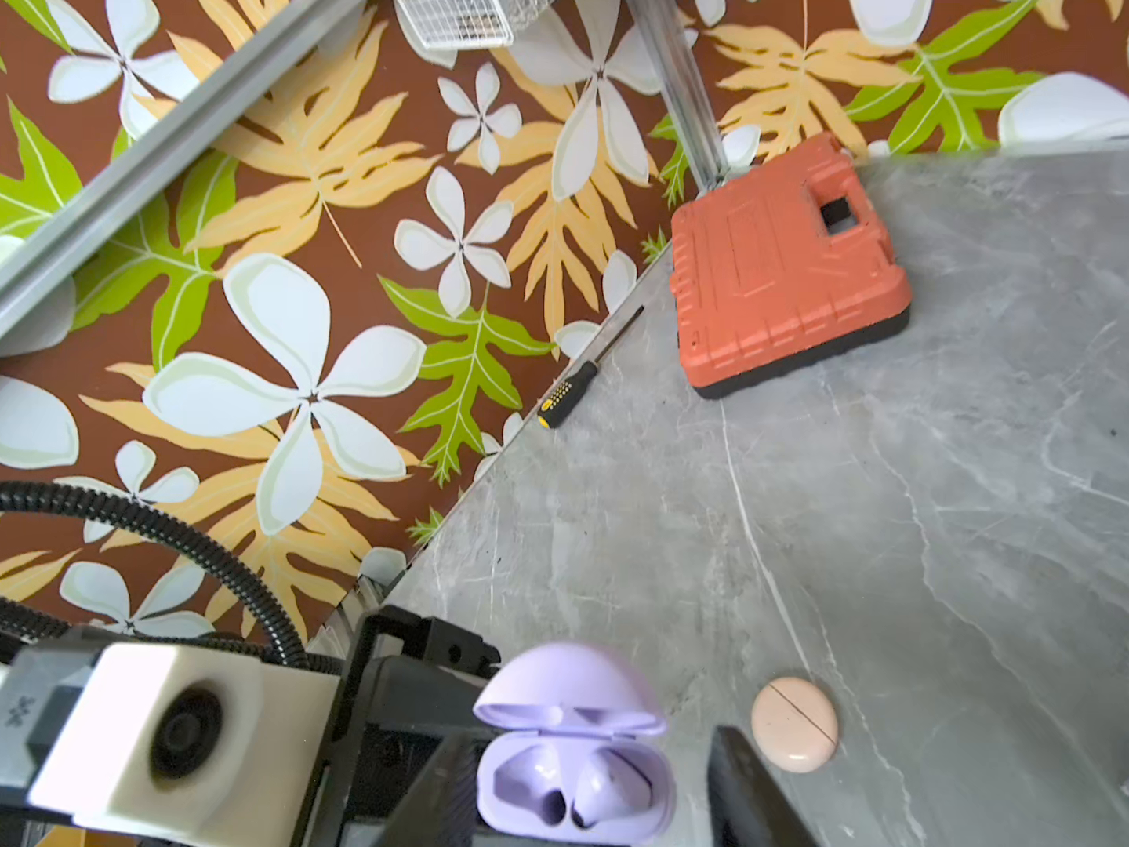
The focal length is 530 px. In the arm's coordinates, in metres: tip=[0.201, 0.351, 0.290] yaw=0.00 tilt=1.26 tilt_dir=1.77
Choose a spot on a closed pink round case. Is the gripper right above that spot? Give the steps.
Closed pink round case: pixel (794, 725)
Going straight down, the gripper lands at: (684, 813)
Gap right in the image: about -0.011 m (measured in the arm's xy plane; from this camera angle, the point appears right of the landing spot)
Gap up in the image: about 0.079 m
Image right, in the arm's axes = (cos(yaw), sin(yaw)) = (cos(0.00), sin(0.00)) = (1.000, 0.000)
Image up, in the arm's axes = (-sin(yaw), cos(yaw)) = (0.000, 1.000)
Move = gap right * image right + gap up * image up = -0.011 * (1.000, 0.000) + 0.079 * (0.000, 1.000) = (-0.011, 0.079) m
New position = tip + move = (0.201, 0.351) + (-0.011, 0.079) = (0.190, 0.430) m
Length of the move = sqrt((-0.011)^2 + 0.079^2) = 0.080 m
Lined up (within 0.02 m)? 0.080 >= 0.02, so no
